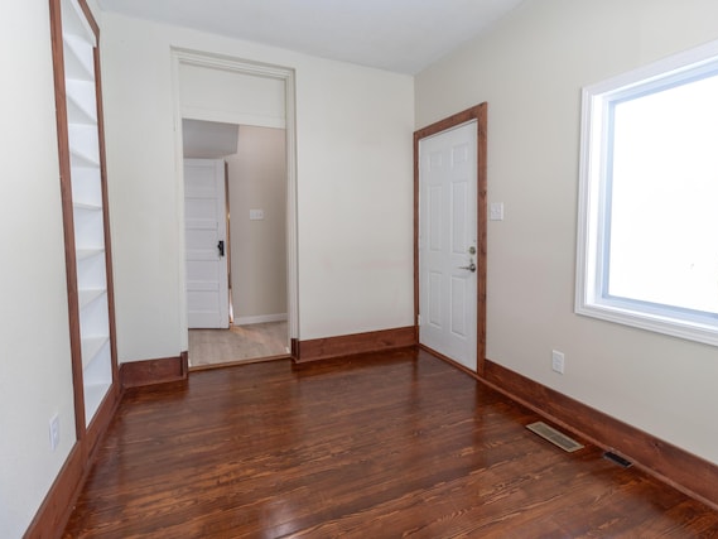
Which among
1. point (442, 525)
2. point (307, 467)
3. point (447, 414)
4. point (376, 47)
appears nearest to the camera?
point (442, 525)

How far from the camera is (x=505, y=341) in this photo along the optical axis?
291 cm

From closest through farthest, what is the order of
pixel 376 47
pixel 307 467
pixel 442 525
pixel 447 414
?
1. pixel 442 525
2. pixel 307 467
3. pixel 447 414
4. pixel 376 47

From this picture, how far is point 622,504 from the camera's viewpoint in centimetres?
172

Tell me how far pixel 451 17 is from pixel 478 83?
1.67ft

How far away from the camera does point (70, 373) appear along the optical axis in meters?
1.89

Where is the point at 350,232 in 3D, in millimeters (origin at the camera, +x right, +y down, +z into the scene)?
(-80, -346, 3803)

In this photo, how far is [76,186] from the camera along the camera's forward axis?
2463mm

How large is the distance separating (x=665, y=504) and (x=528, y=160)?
6.51 ft

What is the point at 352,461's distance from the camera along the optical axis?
6.84ft

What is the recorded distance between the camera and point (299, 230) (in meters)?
3.59

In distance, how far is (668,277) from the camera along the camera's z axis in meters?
1.99

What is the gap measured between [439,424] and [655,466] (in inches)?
42.8

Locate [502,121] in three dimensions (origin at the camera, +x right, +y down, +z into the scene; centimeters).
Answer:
(103, -105, 283)

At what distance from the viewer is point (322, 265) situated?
371 cm

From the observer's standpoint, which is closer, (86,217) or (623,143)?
(623,143)

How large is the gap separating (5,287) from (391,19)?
2772 mm

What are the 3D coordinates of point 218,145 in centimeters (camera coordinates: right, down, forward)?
(-150, -132, 436)

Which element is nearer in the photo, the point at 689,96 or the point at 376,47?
the point at 689,96

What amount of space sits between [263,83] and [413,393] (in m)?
2.88

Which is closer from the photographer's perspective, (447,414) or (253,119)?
(447,414)

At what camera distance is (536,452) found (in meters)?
2.13

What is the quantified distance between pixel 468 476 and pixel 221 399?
1.77 metres
